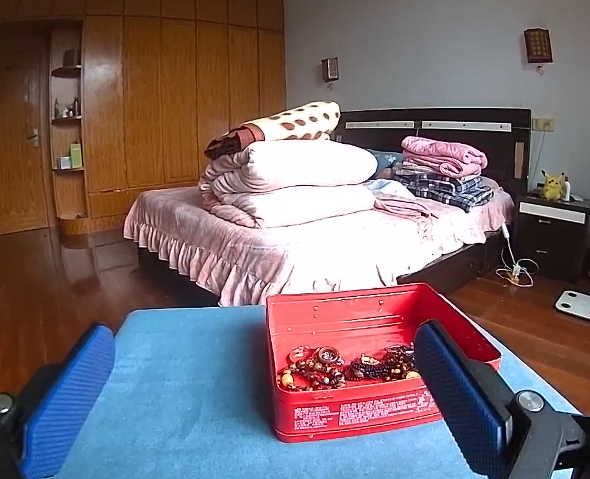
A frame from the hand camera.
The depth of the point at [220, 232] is 1.42 m.
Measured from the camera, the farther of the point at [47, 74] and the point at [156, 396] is the point at [47, 74].
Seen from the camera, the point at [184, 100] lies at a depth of 3.39 m.
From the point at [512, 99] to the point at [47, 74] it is 4.16 m.
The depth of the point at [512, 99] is 2.21 m.
